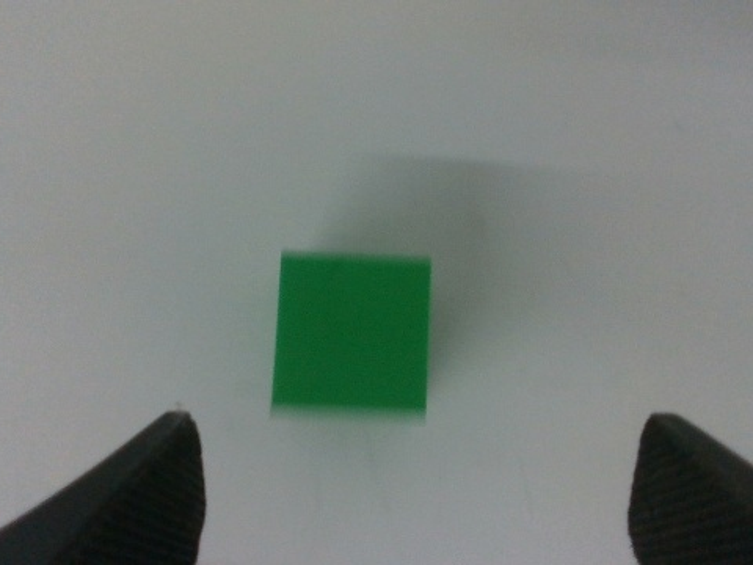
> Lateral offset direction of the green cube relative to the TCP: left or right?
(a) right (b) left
(b)
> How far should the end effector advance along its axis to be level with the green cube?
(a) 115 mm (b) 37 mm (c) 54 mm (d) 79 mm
(a)
